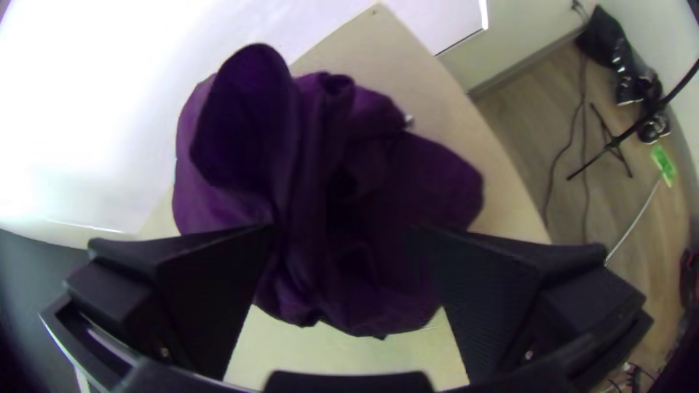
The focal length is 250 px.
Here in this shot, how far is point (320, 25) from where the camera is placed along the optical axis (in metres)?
0.474

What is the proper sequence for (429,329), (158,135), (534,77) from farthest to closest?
(534,77) → (158,135) → (429,329)

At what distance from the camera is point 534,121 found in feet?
3.139

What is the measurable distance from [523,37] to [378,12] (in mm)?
834

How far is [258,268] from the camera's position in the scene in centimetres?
8.8

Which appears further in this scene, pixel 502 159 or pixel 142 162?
pixel 142 162

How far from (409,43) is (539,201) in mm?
1029

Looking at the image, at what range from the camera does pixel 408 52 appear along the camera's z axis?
0.300 m

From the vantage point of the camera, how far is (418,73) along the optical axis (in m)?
0.289

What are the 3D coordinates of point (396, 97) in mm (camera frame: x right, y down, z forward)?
(57, -86, 297)

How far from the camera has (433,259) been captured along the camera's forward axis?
92mm

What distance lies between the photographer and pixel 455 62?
80.6 centimetres

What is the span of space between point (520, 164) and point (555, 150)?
209 millimetres

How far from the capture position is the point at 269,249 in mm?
97

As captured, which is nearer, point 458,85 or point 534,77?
point 458,85

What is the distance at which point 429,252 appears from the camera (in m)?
0.095

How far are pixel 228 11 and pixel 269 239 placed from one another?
1.536ft

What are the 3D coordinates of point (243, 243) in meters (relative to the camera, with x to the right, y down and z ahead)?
(-0.037, 0.026, 0.078)

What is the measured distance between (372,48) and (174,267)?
353mm

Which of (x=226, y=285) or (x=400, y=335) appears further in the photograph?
(x=400, y=335)

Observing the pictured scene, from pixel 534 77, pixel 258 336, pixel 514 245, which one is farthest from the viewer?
pixel 534 77

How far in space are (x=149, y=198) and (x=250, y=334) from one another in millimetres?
793

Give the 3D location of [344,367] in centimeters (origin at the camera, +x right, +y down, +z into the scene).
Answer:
(-0.7, 26.7, 25.3)
